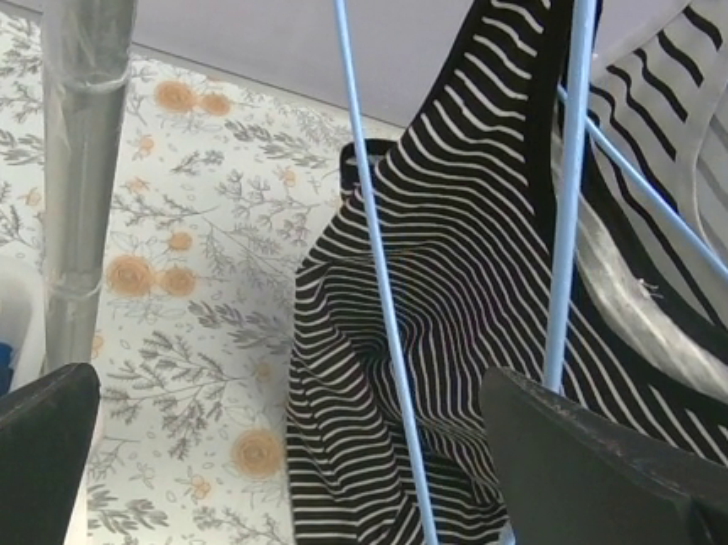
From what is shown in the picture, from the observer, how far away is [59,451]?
0.398 ft

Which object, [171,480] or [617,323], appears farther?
[171,480]

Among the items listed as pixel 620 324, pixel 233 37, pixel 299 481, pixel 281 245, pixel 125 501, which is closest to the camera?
pixel 620 324

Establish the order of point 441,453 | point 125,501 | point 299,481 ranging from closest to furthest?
point 125,501 → point 299,481 → point 441,453

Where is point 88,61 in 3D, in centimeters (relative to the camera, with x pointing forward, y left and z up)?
(15.4, 6.6, 5.0)

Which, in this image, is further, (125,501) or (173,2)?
(173,2)

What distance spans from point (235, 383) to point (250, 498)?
0.09 m

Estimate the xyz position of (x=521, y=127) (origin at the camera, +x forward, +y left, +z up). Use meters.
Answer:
(0.312, -0.070, 0.065)

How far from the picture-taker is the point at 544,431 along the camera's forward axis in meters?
0.12

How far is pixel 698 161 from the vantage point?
34.1 cm

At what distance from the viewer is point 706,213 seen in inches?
13.60

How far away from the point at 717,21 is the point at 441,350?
239 mm

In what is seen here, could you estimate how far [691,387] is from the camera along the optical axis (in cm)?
30.6

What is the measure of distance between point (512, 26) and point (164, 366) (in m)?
0.37

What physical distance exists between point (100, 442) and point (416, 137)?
12.69 inches

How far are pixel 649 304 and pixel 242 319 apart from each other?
33.8cm

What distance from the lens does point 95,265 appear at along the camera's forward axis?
9.61 inches

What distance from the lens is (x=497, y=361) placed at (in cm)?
41.5

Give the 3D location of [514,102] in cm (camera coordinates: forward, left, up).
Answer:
(30.5, -6.6, 7.5)

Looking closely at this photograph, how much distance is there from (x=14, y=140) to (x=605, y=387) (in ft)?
1.67

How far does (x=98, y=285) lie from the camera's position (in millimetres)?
265

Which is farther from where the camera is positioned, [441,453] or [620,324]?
[441,453]

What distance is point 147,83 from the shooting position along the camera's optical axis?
0.64m
